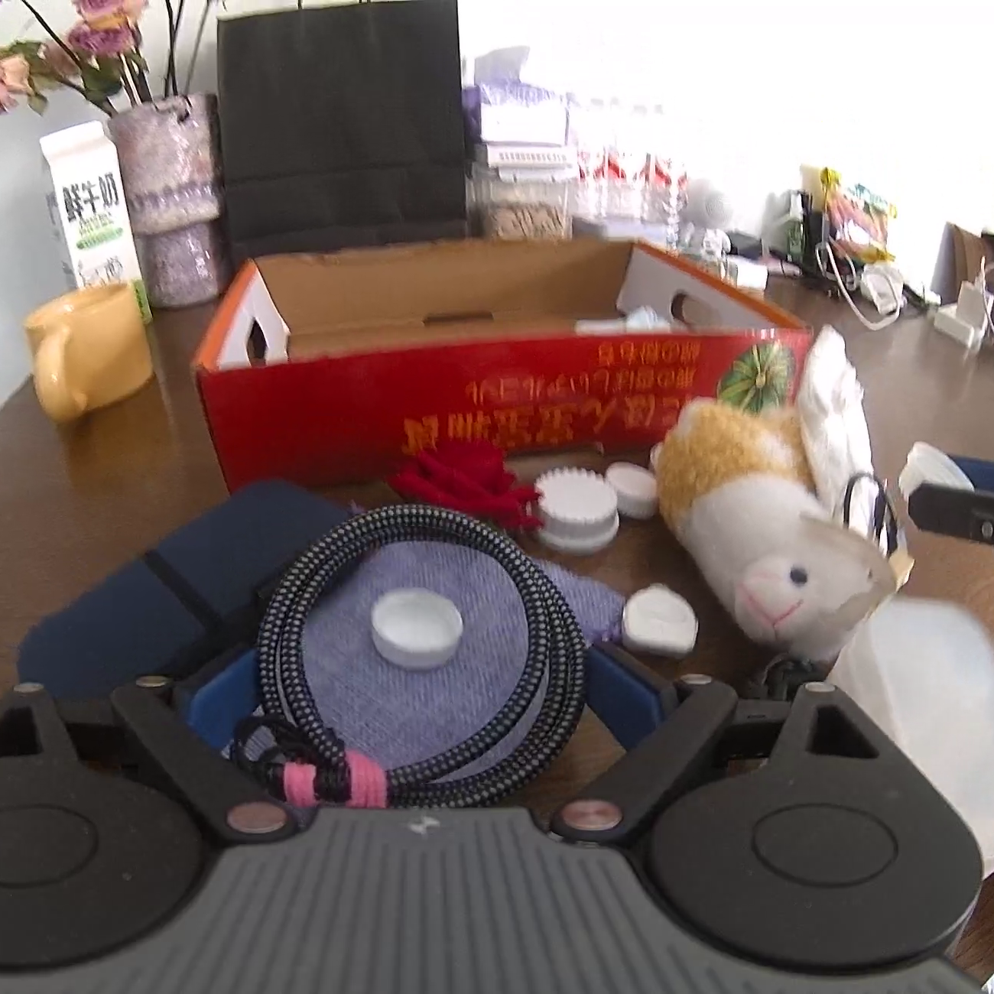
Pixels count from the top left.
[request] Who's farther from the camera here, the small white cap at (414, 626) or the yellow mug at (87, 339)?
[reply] The yellow mug
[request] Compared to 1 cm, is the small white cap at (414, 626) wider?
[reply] Yes
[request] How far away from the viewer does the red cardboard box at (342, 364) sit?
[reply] 23.1 cm
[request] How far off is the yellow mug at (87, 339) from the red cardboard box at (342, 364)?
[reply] 23.8 cm
